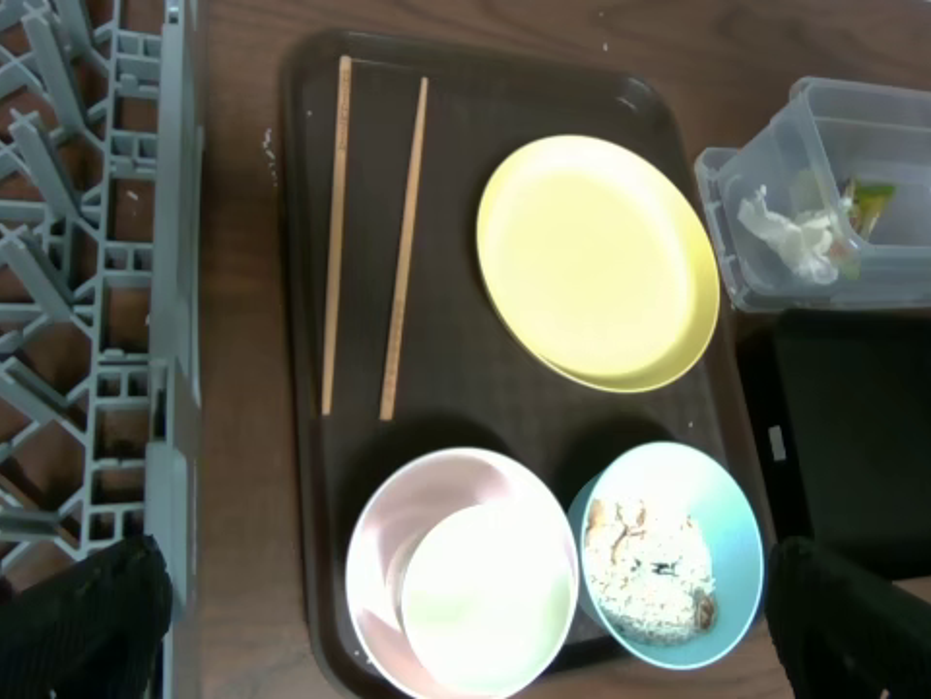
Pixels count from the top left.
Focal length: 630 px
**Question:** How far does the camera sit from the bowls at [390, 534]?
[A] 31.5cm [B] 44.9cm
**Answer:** A

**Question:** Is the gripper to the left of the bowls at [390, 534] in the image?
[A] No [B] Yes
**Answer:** A

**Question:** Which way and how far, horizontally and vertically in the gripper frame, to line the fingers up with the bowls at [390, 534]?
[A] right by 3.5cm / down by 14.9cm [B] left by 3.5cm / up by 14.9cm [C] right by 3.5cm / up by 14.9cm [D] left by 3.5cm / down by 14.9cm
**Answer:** D

